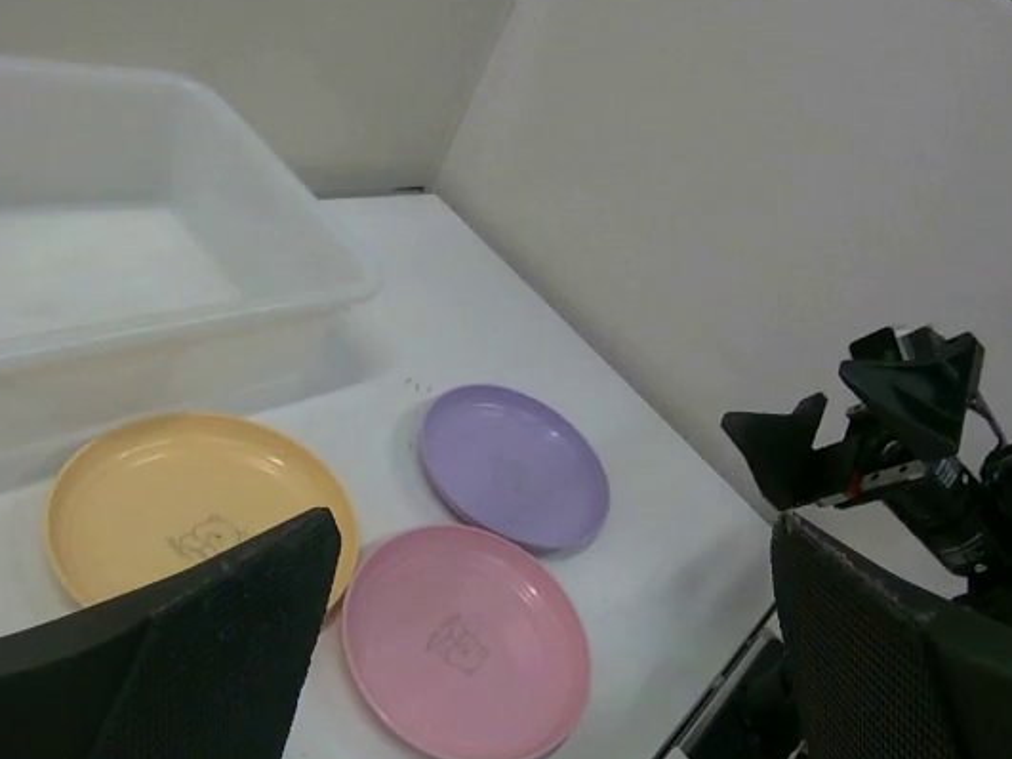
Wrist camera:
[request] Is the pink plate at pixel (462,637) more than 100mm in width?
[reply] Yes
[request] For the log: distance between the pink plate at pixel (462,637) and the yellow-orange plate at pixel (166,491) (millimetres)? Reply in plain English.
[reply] The direct distance between the pink plate at pixel (462,637) and the yellow-orange plate at pixel (166,491) works out to 238mm.
